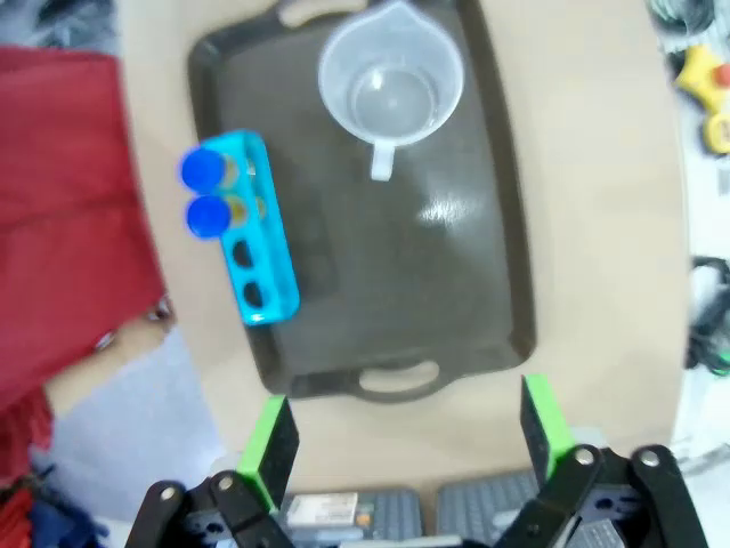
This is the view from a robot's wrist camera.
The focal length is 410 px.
### Tell me: pixel column 640, row 137 or pixel column 576, row 478, which is nearer the camera?
a) pixel column 576, row 478 b) pixel column 640, row 137
a

### Camera-to-pixel column 331, row 17 range?
a) 0.343 metres b) 0.118 metres c) 0.201 metres
a

### How far from the camera would you say pixel column 528, row 360 is?
a) 0.283 metres b) 0.127 metres c) 0.423 metres d) 0.190 metres
c

### Are the camera and pixel column 228, row 376 less than 0.8 metres apart?
a) No b) Yes
b

### How far would I have to move to get from pixel column 528, row 360 to pixel column 640, row 137 in a straight line?
a) 0.271 metres b) 0.493 metres
a

### Estimate the distance between the camera and pixel column 178, row 504.
a) 0.088 metres b) 0.185 metres
a

### distance camera pixel column 670, row 17
a) 0.398 metres b) 0.663 metres
a

### Could you tell me how far apart pixel column 331, row 17 and pixel column 670, row 17 really are?
a) 0.819 metres b) 0.186 metres c) 0.500 metres d) 0.305 metres
c

